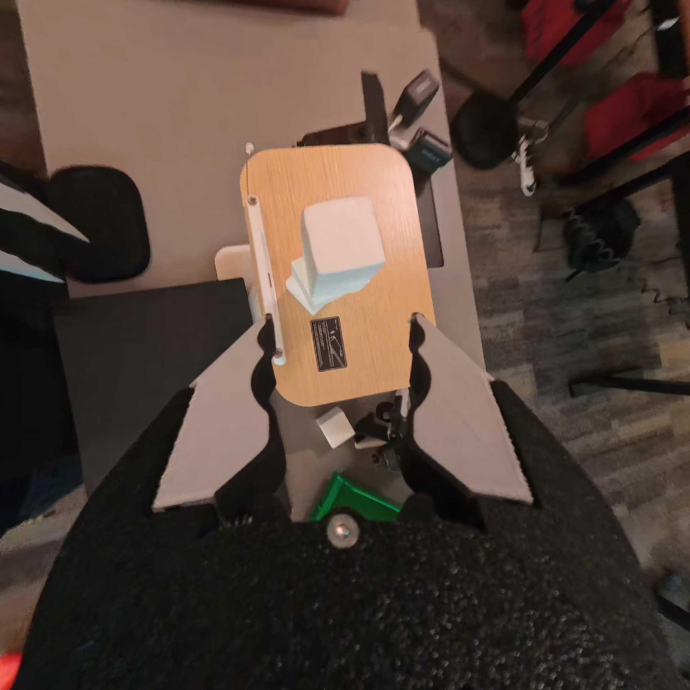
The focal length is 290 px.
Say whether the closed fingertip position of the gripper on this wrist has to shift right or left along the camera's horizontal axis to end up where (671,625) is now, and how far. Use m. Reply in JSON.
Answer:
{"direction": "right", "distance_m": 2.011}

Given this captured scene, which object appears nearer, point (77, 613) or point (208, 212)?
point (77, 613)

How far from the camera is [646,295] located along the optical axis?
73.60 inches

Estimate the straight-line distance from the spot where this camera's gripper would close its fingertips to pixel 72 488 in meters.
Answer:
0.716

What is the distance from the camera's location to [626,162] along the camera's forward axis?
1.861 metres

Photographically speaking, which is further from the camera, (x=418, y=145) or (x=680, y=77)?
(x=680, y=77)

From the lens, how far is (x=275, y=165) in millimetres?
380

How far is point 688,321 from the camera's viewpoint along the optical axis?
1.942 metres

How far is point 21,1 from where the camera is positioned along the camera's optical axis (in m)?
0.463

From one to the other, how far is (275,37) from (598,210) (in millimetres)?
1803

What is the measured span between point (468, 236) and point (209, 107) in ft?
4.572

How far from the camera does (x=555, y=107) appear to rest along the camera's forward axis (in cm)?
173.9

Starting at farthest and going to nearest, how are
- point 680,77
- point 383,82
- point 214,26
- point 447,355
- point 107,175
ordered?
point 680,77
point 383,82
point 214,26
point 107,175
point 447,355

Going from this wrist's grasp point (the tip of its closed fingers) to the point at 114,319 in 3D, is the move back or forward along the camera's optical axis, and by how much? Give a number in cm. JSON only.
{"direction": "forward", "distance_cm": 31.2}

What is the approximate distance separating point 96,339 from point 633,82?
8.529 ft

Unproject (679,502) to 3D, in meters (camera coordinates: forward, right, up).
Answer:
(1.859, 2.145, -1.010)

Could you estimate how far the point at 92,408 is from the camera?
450 millimetres

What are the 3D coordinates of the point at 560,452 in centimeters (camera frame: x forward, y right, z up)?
(7.1, 5.2, -2.6)

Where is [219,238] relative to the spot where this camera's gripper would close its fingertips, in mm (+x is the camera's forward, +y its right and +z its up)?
(376, -228, 180)

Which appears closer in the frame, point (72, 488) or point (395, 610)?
point (395, 610)

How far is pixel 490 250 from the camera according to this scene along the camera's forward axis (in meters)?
1.602

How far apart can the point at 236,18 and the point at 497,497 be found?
841 millimetres

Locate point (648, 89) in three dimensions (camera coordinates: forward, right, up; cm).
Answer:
(153.1, 160.3, 135.0)

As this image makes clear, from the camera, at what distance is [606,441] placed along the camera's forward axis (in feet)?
5.719

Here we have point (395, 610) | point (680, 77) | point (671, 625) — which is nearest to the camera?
point (395, 610)

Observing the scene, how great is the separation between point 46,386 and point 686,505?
3174 mm

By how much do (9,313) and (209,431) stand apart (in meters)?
0.534
